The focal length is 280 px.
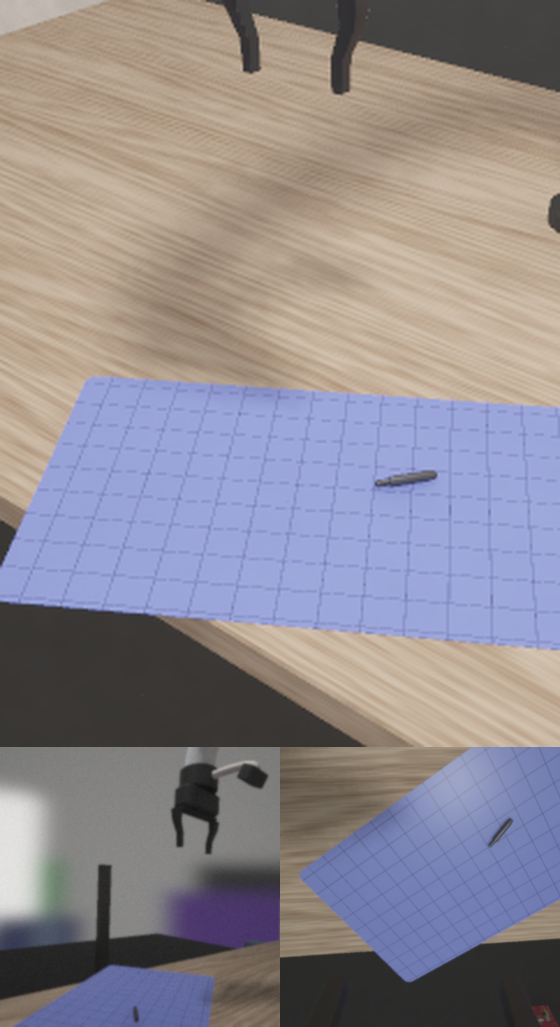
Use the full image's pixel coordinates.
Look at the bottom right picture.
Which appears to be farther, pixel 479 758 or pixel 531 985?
pixel 531 985

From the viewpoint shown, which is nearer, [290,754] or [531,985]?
[290,754]

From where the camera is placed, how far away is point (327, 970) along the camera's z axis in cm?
156.5

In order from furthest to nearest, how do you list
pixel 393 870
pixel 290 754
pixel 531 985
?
pixel 531 985
pixel 393 870
pixel 290 754

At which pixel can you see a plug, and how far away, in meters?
(501, 831), 0.381 meters

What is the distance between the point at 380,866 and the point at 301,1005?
1.603 m

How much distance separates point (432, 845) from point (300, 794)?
18.0 centimetres

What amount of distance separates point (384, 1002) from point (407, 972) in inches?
52.37

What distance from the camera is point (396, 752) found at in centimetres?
34.0

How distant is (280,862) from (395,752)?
218mm

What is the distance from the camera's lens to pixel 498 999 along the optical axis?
5.685ft

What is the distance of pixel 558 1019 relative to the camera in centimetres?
185.1

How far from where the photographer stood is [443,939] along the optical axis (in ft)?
1.554

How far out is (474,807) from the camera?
1.224ft

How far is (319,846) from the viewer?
0.391 metres

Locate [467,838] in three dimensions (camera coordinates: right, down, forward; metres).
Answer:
(0.067, -0.068, 0.393)

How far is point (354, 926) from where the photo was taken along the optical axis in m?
0.454

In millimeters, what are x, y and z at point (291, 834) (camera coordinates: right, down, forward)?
(-171, -71, 381)
